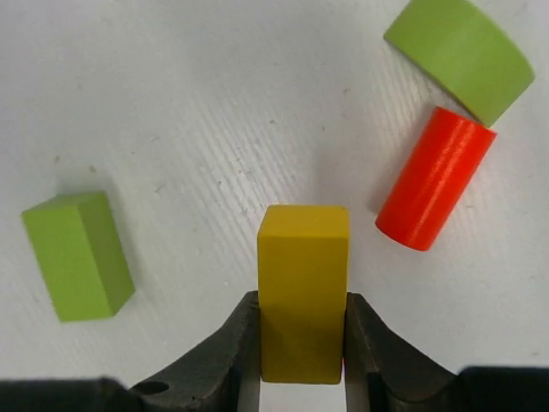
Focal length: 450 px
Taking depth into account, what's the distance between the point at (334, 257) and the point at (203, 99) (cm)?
10cm.
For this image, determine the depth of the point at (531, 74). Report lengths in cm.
16cm.
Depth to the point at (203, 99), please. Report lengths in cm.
19cm.
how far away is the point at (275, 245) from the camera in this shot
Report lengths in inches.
5in.
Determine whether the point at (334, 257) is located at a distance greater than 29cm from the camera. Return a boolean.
False
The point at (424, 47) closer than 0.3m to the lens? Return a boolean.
True
